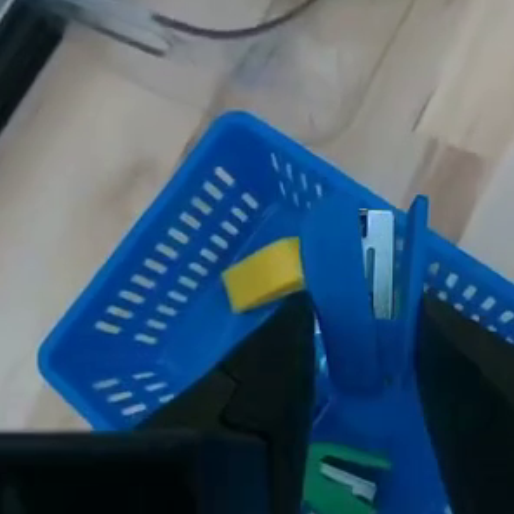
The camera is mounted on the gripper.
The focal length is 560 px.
would the blue stapler be more than 30 millimetres across
Write 1 for yes and 0 for no. 0
Nearer to camera: the blue stapler, or the blue basket? the blue stapler
